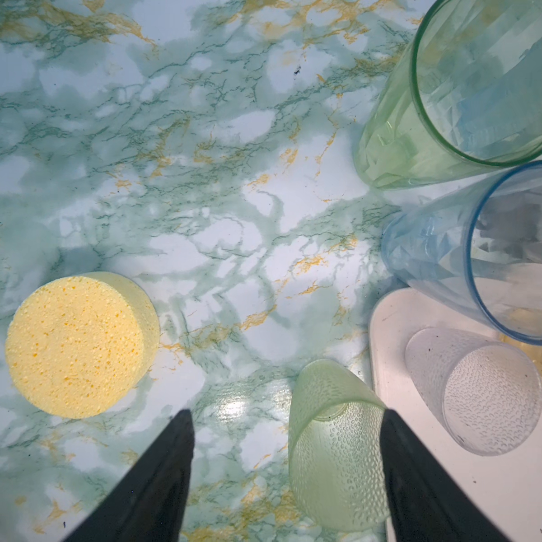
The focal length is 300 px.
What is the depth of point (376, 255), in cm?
28.2
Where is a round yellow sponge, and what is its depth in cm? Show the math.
Position in the image: (81, 345)
Opposite edges: (33, 293), (129, 389)
Size in pixels = sqrt((129 - 33)^2 + (389 - 293)^2) = 136 px
Physical size ≈ 10.0 cm
Depth = focal length * physical size / size in pixels = 300 * 10.0 / 136 = 22.1 cm
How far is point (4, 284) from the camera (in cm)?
26.2
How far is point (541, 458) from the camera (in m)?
0.295
